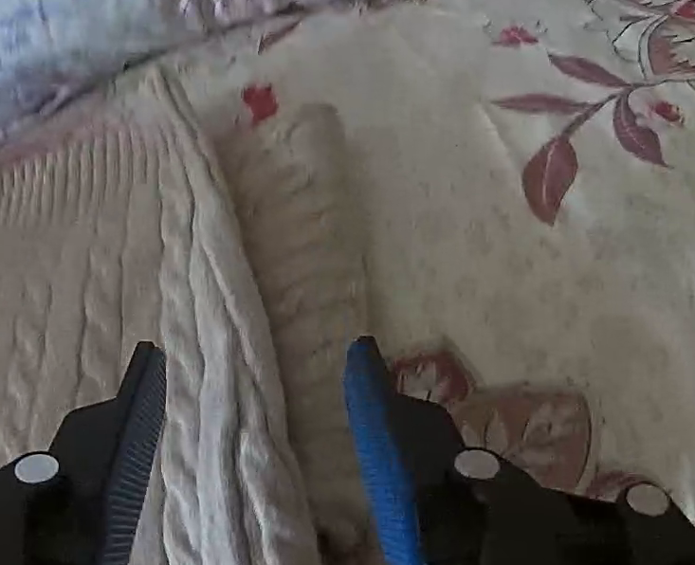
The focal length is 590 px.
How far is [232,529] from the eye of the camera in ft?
0.42

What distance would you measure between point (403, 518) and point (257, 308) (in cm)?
9.1

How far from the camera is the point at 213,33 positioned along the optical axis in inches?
10.96

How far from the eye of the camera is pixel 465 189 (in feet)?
0.64

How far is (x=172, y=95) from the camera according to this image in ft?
0.87

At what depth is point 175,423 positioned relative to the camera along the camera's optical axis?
148 mm

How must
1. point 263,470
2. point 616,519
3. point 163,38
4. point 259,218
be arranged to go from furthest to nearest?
point 163,38, point 259,218, point 263,470, point 616,519

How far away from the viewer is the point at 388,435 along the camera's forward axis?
9.4 centimetres

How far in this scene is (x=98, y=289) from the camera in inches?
7.54

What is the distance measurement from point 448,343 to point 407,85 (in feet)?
0.39

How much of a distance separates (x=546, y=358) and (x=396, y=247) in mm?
61

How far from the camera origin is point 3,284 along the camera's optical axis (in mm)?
207

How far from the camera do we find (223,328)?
0.16m

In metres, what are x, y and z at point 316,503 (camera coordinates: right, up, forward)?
(-0.006, -0.052, 0.130)

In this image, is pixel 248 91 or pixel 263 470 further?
pixel 248 91

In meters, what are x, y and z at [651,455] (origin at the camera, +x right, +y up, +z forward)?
(0.078, -0.045, 0.130)

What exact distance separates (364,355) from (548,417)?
61 millimetres

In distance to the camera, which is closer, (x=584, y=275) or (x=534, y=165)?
(x=584, y=275)

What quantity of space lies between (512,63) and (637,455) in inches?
6.38

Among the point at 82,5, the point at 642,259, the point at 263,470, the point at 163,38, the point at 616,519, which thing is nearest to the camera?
the point at 616,519

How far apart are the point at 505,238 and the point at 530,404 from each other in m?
0.06

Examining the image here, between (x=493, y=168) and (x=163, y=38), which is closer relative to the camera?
(x=493, y=168)

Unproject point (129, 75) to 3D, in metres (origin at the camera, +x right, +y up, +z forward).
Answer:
(-0.120, 0.114, 0.293)
